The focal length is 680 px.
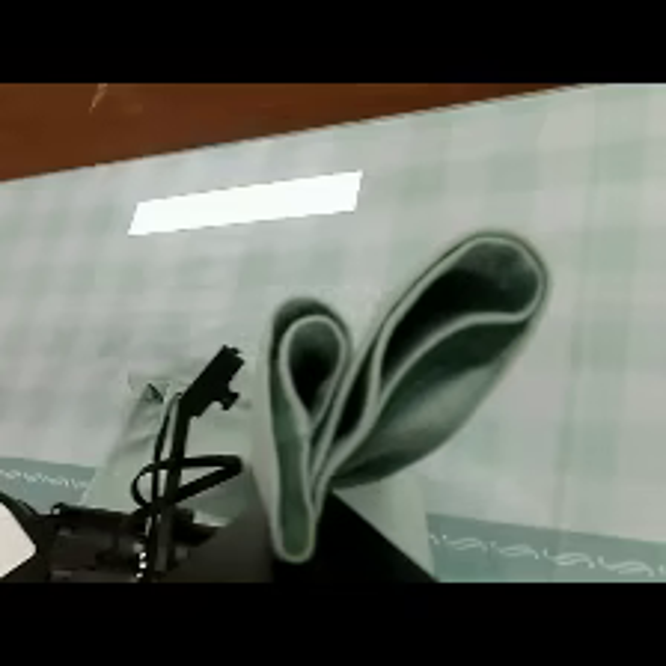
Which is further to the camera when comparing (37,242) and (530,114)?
(37,242)

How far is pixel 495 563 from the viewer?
1.496ft

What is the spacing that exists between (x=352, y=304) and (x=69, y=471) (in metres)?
0.328

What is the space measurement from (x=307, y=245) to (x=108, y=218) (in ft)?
0.920

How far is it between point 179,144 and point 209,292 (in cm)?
21.2

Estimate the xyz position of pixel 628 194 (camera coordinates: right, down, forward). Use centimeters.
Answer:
(25.0, -12.9, 50.3)

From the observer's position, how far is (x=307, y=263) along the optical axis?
626mm

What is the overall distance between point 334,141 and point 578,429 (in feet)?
1.192

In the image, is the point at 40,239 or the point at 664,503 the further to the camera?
the point at 40,239

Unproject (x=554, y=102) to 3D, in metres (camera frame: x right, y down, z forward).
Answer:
(0.217, -0.219, 0.560)

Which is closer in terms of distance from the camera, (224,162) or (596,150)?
(596,150)

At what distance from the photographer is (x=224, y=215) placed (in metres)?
0.703

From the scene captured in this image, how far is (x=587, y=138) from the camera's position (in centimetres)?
53.5

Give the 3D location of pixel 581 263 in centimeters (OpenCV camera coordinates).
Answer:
(21.4, -7.9, 50.0)

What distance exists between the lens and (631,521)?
427mm

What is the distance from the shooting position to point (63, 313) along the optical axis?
0.769 meters

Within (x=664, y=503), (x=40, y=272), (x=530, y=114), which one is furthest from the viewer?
(x=40, y=272)

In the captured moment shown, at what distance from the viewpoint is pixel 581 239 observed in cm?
50.7

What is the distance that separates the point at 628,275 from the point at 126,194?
0.542m

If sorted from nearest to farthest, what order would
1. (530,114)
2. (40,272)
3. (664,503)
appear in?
1. (664,503)
2. (530,114)
3. (40,272)

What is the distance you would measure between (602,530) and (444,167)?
1.062ft

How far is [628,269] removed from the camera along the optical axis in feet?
1.583

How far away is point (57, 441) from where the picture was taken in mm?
703
